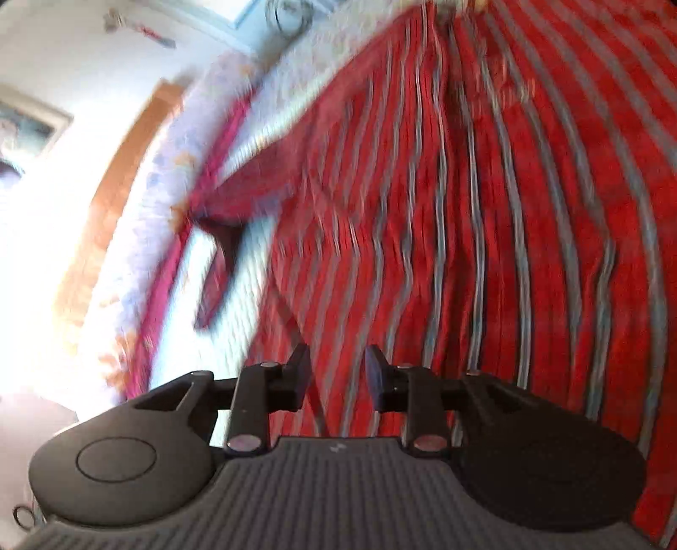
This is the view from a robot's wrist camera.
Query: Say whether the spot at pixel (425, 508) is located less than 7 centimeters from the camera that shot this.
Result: yes
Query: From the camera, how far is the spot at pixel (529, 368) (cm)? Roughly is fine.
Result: 13 centimeters
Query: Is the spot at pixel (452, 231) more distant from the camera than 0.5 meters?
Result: no
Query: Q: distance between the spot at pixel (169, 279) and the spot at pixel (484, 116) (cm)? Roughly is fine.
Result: 95 centimeters
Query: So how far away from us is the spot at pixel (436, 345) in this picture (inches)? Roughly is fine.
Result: 7 inches
